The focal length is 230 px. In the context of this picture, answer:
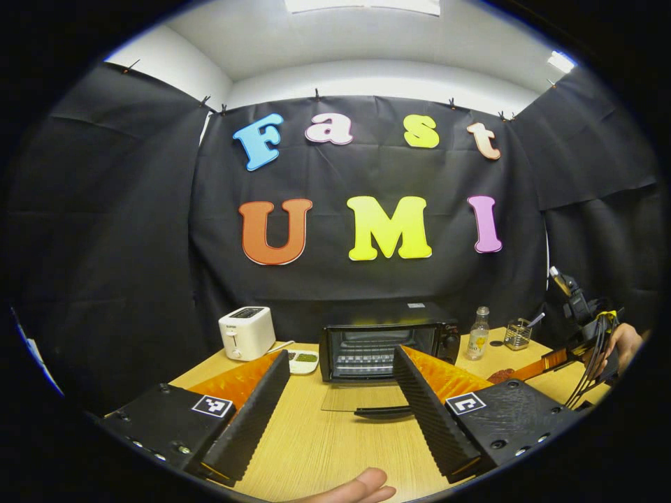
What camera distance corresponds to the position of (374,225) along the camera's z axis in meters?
0.863

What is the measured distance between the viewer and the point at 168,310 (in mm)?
665

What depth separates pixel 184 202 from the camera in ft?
2.567

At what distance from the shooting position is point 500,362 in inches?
16.75

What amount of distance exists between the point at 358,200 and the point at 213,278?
71.6 centimetres

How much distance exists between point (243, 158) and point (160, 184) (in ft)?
1.356

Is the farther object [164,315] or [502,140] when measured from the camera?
[502,140]

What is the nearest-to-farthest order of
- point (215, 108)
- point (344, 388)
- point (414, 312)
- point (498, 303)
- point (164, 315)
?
point (344, 388)
point (414, 312)
point (164, 315)
point (498, 303)
point (215, 108)

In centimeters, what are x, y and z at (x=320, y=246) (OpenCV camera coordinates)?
(-5.8, -2.0, 85.7)

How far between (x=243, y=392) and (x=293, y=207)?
853 millimetres

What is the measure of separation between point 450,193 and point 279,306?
893 mm

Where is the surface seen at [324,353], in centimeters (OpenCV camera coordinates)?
(-2.6, 26.3, 45.8)

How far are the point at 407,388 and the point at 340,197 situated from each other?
33.51 inches

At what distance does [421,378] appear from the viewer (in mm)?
93

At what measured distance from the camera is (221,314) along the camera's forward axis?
86.2 centimetres

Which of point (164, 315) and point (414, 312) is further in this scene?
point (164, 315)

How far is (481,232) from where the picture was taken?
797 millimetres

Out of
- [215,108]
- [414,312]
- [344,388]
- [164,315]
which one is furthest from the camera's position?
[215,108]

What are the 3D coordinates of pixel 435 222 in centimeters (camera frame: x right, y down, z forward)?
(41.3, -13.8, 85.0)

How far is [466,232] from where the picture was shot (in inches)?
31.95

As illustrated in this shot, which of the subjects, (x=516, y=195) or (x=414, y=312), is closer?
(x=414, y=312)

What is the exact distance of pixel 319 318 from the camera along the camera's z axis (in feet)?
2.695

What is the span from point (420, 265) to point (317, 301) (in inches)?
17.06
